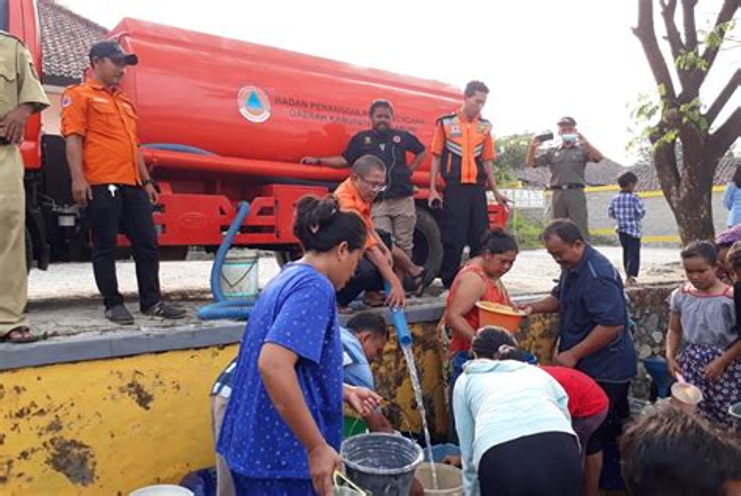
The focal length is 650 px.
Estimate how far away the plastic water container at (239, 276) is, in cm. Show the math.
Edges: (239, 249), (239, 297)
Actual span ≈ 35.6 cm
Span in the image = 297 - 249 = 48 px
Depth = focal length × actual span / span in the image = 650 × 35.6 / 48 = 482.1 cm
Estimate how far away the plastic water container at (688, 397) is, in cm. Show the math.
Edges: (671, 386), (700, 402)
Actual span ≈ 18.2 cm
Span in the image = √((700 - 671)² + (402 - 386)²) = 33 px
Depth = focal length × actual span / span in the image = 650 × 18.2 / 33 = 358.5 cm
